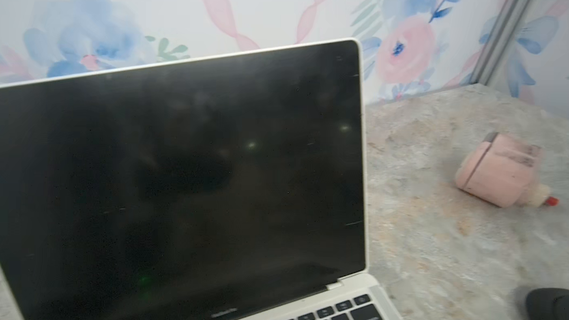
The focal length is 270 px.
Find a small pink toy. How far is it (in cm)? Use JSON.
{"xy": [497, 175], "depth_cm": 32.5}
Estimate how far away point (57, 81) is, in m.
0.18
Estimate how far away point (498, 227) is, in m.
0.33
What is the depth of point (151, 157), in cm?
20.1
